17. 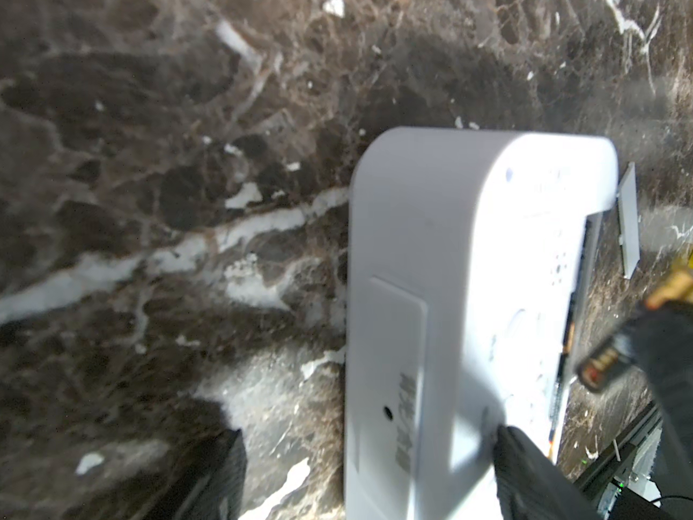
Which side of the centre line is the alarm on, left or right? Right.
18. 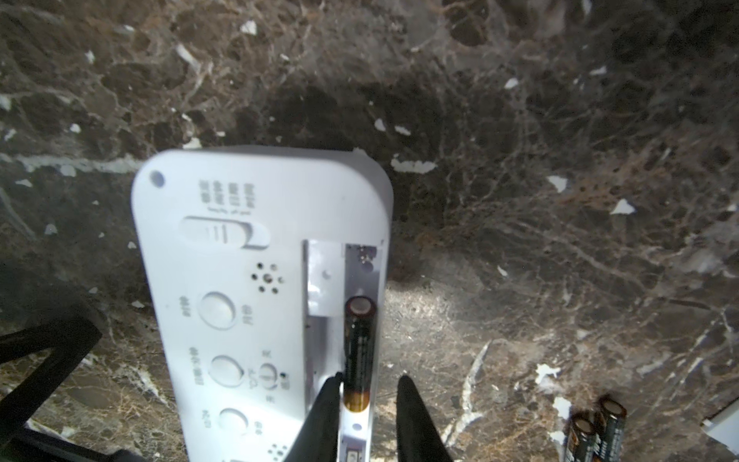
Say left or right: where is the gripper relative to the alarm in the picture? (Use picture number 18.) Right.
